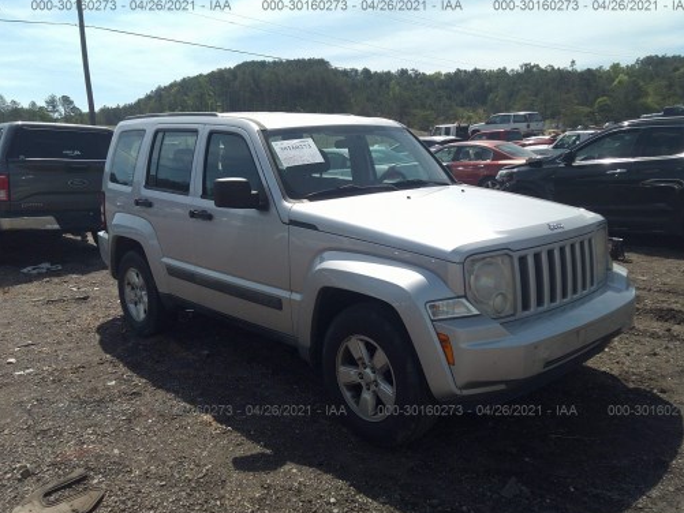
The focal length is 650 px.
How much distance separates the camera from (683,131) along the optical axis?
8.28 m

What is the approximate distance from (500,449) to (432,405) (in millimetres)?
567

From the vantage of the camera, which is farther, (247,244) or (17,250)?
(17,250)

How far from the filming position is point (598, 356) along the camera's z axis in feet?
16.1

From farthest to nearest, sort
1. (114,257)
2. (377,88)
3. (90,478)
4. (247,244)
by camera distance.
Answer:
(377,88) → (114,257) → (247,244) → (90,478)

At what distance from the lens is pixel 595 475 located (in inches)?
130

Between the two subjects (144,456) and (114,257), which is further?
(114,257)

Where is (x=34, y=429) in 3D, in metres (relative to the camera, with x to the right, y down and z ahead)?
(-1.97, 1.11, 4.27)

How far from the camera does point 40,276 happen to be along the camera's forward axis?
354 inches

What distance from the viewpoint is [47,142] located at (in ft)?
30.9

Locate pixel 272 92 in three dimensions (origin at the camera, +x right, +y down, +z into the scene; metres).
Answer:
(-3.69, -8.76, 34.40)

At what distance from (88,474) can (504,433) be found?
2.38m

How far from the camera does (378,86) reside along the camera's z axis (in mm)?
68250

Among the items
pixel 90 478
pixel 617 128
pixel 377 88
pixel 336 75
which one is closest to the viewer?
pixel 90 478

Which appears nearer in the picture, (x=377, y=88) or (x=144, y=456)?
(x=144, y=456)

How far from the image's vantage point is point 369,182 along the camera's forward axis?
4.58 metres

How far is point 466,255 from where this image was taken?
3.23 metres

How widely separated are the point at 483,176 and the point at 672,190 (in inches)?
241

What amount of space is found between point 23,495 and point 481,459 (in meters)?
2.44

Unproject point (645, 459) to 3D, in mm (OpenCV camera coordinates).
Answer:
(1631, 1091, 3435)

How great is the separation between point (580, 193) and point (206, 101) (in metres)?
24.6

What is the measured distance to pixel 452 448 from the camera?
12.1ft

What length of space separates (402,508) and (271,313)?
1.64 metres
